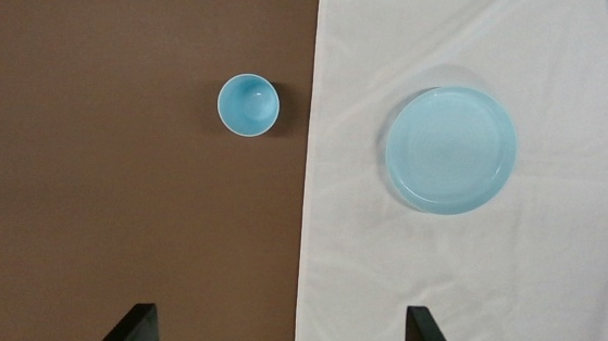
Jaw opening for the cup at (248, 105)?
8.4 centimetres
What distance is the cup at (248, 105) from the camera at?
58.8 centimetres
